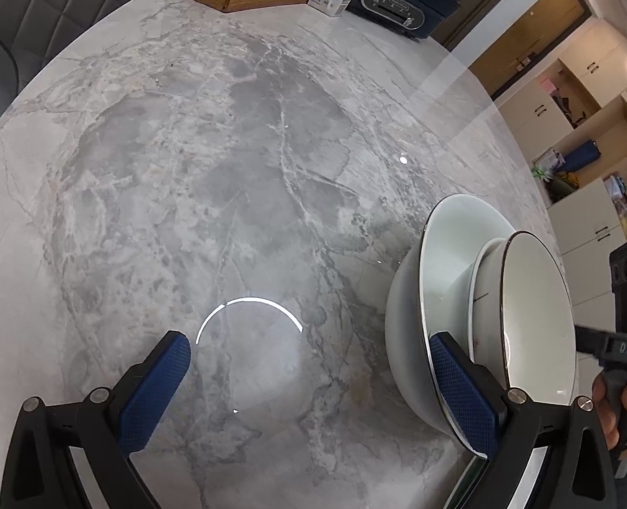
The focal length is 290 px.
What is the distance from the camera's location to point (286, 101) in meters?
0.204

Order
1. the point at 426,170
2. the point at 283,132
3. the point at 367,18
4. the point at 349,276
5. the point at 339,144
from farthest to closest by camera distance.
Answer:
the point at 367,18 > the point at 426,170 > the point at 339,144 > the point at 283,132 > the point at 349,276

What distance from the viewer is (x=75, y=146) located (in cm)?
11.8

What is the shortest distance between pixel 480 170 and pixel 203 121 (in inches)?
13.23

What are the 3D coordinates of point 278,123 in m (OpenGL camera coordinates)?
(-0.025, 0.094, -0.190)

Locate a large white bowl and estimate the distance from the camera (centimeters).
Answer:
[451, 252], 16.4 centimeters

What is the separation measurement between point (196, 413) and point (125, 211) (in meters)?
0.105

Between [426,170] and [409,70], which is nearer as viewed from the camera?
[426,170]

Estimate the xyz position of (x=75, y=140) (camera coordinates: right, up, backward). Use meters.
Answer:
(-0.145, 0.070, -0.119)

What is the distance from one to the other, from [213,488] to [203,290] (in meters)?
0.098

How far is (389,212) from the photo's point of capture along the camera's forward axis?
203mm

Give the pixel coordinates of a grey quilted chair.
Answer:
[38,8]

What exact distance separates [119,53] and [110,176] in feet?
0.456

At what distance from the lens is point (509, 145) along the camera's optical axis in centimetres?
47.6

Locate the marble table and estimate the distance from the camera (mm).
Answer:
(224,189), 153 mm

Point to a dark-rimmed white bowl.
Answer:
[534, 308]

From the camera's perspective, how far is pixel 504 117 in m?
2.382

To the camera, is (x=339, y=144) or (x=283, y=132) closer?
(x=283, y=132)

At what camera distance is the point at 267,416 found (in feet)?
0.389

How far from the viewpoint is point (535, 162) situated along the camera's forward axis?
2045 millimetres

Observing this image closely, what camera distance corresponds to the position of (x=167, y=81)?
0.163 metres
